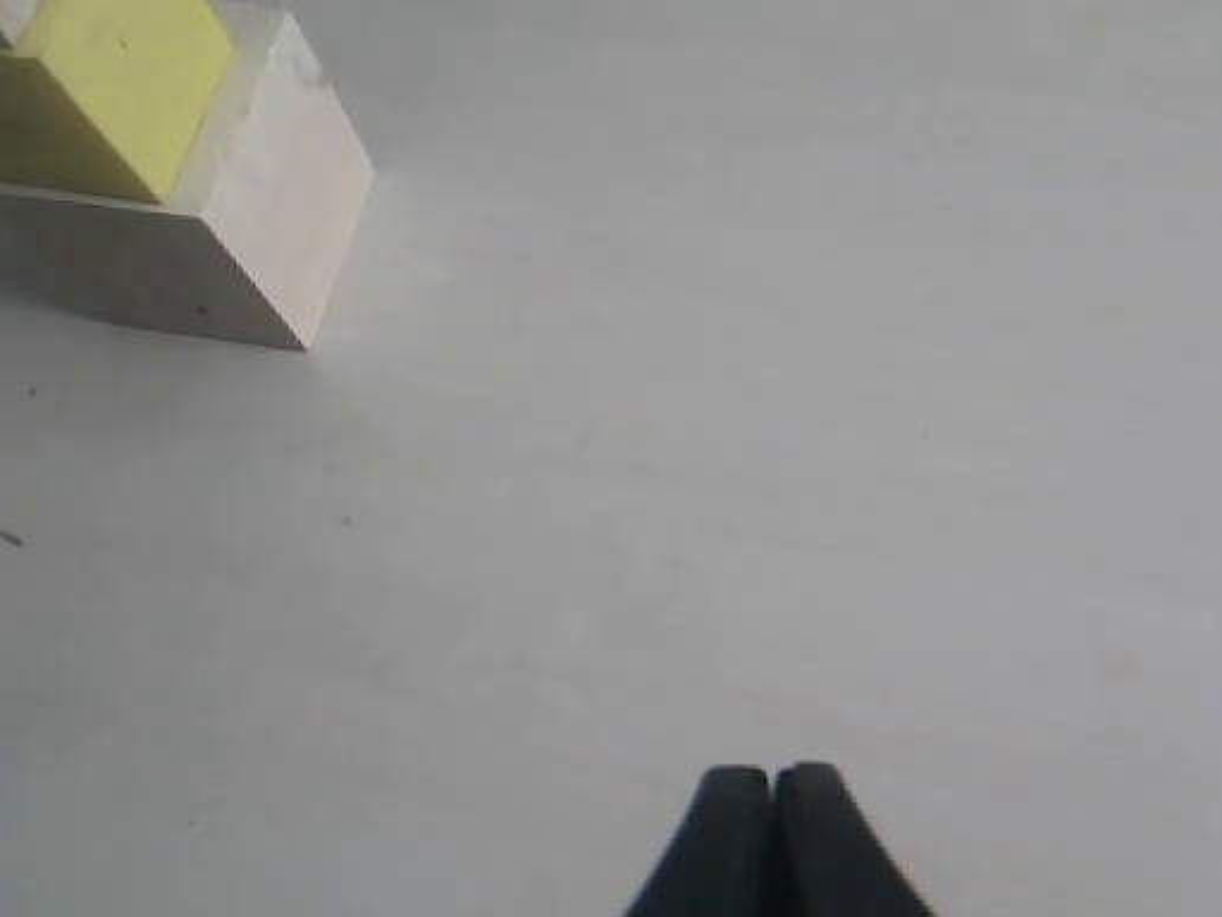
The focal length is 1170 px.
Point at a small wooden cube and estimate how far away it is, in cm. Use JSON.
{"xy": [239, 256], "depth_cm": 37.1}
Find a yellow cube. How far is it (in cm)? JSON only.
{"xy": [106, 82], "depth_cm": 32.0}
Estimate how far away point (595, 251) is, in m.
0.433
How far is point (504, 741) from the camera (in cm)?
36.8
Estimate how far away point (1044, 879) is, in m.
0.343
